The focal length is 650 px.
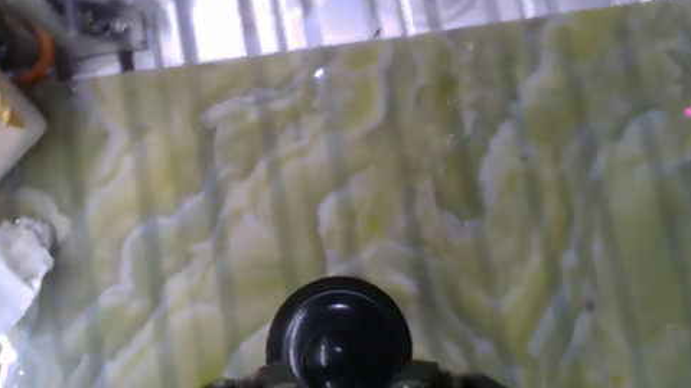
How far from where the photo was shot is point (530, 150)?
0.412 metres

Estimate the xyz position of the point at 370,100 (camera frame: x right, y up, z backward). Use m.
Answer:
(0.016, 0.060, -0.415)

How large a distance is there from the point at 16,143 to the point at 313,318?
20.1 centimetres

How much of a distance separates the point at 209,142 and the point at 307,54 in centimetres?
8.4

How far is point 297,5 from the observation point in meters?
0.424

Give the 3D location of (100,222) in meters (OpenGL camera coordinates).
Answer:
(-0.149, -0.018, -0.400)

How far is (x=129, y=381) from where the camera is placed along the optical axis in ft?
1.274

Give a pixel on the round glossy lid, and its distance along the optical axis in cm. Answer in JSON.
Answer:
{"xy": [338, 335], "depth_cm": 27.8}

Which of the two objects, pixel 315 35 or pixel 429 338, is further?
pixel 315 35

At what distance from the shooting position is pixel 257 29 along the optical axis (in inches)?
16.57

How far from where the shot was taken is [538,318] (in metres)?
0.398

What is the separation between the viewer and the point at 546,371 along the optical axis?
39.3cm

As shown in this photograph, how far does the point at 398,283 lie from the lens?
15.71 inches

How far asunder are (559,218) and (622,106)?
0.086m

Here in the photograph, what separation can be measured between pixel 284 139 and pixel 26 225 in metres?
0.161

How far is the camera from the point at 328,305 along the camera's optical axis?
0.290 metres

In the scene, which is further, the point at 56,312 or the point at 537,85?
the point at 537,85
